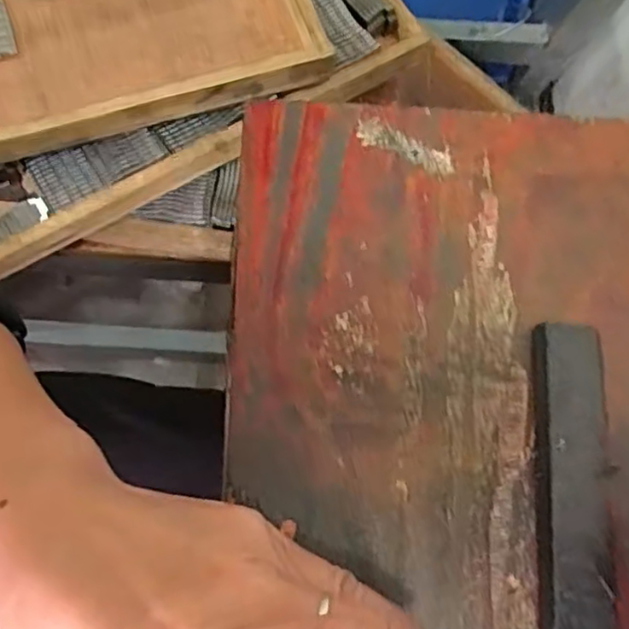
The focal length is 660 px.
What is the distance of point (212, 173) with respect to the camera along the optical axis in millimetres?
472

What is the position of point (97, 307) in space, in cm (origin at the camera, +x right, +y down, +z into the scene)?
(-33.5, -1.1, 100.6)

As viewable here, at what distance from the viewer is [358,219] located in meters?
0.259

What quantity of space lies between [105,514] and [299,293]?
0.101m

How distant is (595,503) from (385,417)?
0.235ft

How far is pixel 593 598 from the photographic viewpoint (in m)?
0.223

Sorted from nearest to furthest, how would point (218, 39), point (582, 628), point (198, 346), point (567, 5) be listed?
1. point (582, 628)
2. point (218, 39)
3. point (198, 346)
4. point (567, 5)

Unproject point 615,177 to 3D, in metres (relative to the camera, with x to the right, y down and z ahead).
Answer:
(0.121, -0.056, 0.274)

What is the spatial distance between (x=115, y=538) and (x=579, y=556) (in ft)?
0.477

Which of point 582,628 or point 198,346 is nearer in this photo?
point 582,628

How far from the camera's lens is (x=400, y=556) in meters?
0.232

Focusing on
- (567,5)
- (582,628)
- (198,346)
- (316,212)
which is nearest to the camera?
(582,628)

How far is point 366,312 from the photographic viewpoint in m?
0.251

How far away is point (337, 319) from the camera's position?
0.248 meters

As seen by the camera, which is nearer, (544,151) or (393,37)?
(544,151)

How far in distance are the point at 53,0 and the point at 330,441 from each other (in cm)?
39.0

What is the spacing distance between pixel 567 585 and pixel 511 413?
0.056m

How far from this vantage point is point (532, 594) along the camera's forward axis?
0.234 meters

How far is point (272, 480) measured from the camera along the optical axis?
0.754 ft

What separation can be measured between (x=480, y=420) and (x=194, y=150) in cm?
28.3

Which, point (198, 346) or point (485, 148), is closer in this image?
point (485, 148)

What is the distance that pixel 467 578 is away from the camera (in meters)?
0.233

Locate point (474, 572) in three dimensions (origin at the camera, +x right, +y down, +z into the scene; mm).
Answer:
(53, 85, 234)
